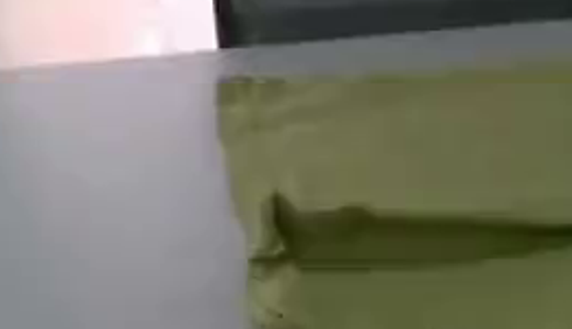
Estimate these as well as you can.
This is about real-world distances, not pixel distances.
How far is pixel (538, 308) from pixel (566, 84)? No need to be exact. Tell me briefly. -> Pixel (538, 308) and pixel (566, 84) are 0.24m apart.
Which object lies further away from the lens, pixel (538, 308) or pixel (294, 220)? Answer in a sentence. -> Depth comparison of pixel (538, 308) and pixel (294, 220): the farther is pixel (294, 220).
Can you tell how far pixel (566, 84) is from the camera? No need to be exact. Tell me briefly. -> The range from the camera to pixel (566, 84) is 0.44m.
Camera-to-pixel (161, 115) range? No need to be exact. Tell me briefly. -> Pixel (161, 115) lies at roughly 0.45m from the camera.
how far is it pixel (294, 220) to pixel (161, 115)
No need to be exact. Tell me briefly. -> Pixel (294, 220) and pixel (161, 115) sit about 0.18m from each other.
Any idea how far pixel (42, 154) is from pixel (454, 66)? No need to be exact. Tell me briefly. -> The distance of pixel (42, 154) from pixel (454, 66) is about 0.27m.
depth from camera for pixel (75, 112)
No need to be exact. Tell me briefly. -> The distance between the lens and pixel (75, 112) is 0.47m.
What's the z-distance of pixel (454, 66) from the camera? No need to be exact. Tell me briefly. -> In this image, the depth of pixel (454, 66) is roughly 0.49m.
